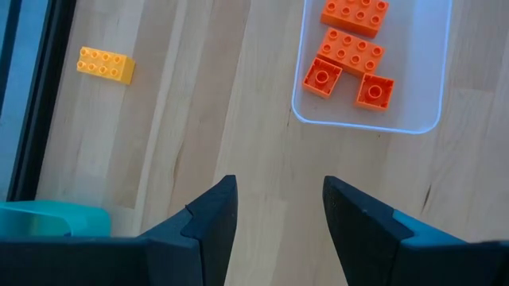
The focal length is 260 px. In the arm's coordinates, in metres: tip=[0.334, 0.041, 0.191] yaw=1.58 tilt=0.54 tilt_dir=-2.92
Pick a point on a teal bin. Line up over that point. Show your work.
Teal bin: pixel (73, 214)
Where the gripper would land: (287, 191)
Error right in the picture ≈ -0.231 m
Error up in the picture ≈ -0.024 m
Picture right, in the arm's axes = (cos(yaw), sin(yaw)) = (cos(1.58), sin(1.58)) = (-0.009, 1.000)
Picture up, in the arm's axes = (-sin(yaw), cos(yaw)) = (-1.000, -0.009)
Move = error right * picture right + error up * picture up = -0.231 * (-0.009, 1.000) + (-0.024) * (-1.000, -0.009) = (0.026, -0.231) m
New position = tip + move = (0.334, 0.041) + (0.026, -0.231) = (0.360, -0.190) m
Distance to move = sqrt(0.026^2 + (-0.231)^2) = 0.232 m
Lined up to begin with (within 0.02 m)? 0.232 >= 0.02, so no
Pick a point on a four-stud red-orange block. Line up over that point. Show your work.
Four-stud red-orange block: pixel (324, 72)
Where the gripper would land: (287, 191)
Error right in the picture ≈ 0.043 m
Error up in the picture ≈ 0.128 m
Picture right, in the arm's axes = (cos(yaw), sin(yaw)) = (cos(1.58), sin(1.58)) = (-0.009, 1.000)
Picture up, in the arm's axes = (-sin(yaw), cos(yaw)) = (-1.000, -0.009)
Move = error right * picture right + error up * picture up = 0.043 * (-0.009, 1.000) + 0.128 * (-1.000, -0.009) = (-0.128, 0.042) m
New position = tip + move = (0.334, 0.041) + (-0.128, 0.042) = (0.206, 0.083) m
Distance to move = sqrt((-0.128)^2 + 0.042^2) = 0.135 m
Lined up to begin with (within 0.02 m)? 0.135 >= 0.02, so no
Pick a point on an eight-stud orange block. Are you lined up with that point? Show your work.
Eight-stud orange block: pixel (106, 64)
Where the gripper would land: (287, 191)
Error right in the picture ≈ -0.218 m
Error up in the picture ≈ 0.156 m
Picture right, in the arm's axes = (cos(yaw), sin(yaw)) = (cos(1.58), sin(1.58)) = (-0.009, 1.000)
Picture up, in the arm's axes = (-sin(yaw), cos(yaw)) = (-1.000, -0.009)
Move = error right * picture right + error up * picture up = -0.218 * (-0.009, 1.000) + 0.156 * (-1.000, -0.009) = (-0.154, -0.219) m
New position = tip + move = (0.334, 0.041) + (-0.154, -0.219) = (0.180, -0.178) m
Distance to move = sqrt((-0.154)^2 + (-0.219)^2) = 0.268 m
Lined up (within 0.02 m)? 0.268 >= 0.02, so no
